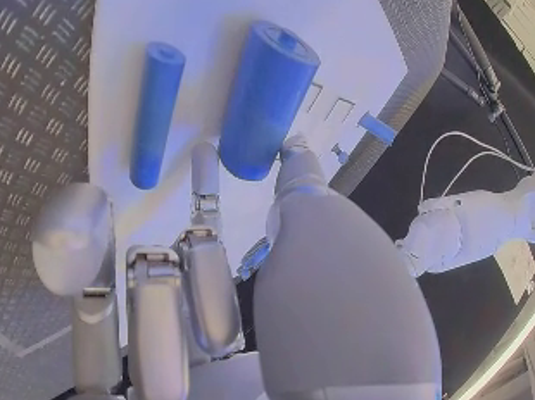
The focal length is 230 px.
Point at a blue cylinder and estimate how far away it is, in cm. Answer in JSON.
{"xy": [164, 64], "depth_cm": 6.5}
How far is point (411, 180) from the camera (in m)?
0.67
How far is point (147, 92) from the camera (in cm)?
7.0
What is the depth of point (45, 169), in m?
0.07
